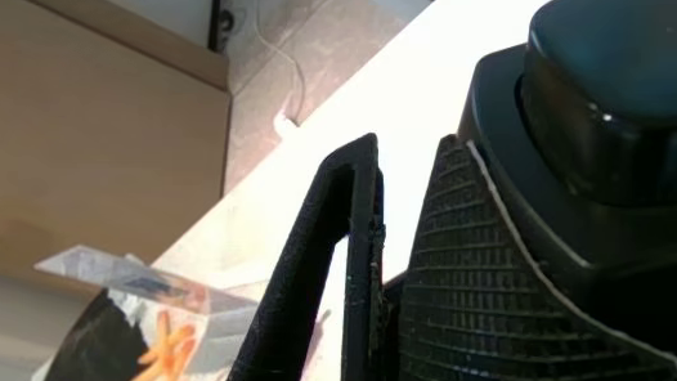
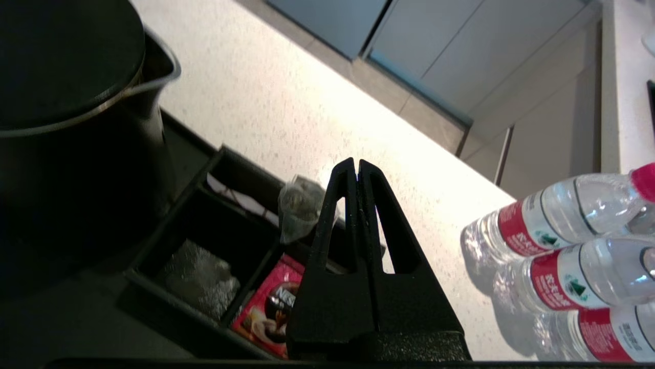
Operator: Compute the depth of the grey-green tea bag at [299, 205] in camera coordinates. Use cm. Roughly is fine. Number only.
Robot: 25
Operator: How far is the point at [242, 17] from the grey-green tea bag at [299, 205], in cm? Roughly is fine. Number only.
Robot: 39
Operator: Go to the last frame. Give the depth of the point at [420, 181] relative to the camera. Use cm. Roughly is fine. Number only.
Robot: 44
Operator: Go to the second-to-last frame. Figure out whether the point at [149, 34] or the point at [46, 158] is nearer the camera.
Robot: point at [46, 158]
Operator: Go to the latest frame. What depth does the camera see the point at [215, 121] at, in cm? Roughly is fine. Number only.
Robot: 39
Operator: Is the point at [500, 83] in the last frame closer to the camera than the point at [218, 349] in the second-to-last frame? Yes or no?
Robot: no
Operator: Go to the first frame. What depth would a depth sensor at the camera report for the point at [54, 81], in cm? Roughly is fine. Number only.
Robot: 290
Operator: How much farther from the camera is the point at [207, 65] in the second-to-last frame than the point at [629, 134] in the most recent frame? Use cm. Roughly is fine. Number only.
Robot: 273
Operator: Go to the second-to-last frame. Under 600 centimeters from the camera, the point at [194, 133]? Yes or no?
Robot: yes
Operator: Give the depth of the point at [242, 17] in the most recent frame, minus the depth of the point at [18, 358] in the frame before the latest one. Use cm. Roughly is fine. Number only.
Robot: -169
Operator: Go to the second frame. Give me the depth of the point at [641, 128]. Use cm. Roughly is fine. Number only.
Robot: 73
